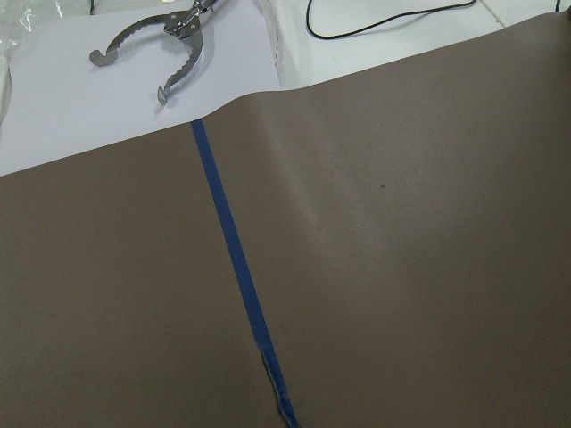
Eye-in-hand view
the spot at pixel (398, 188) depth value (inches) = 12.5
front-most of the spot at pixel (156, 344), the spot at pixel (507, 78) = spot at pixel (156, 344)
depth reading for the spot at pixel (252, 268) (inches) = 11.6
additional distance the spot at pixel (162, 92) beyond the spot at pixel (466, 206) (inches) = 7.0
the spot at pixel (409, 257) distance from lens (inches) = 11.5
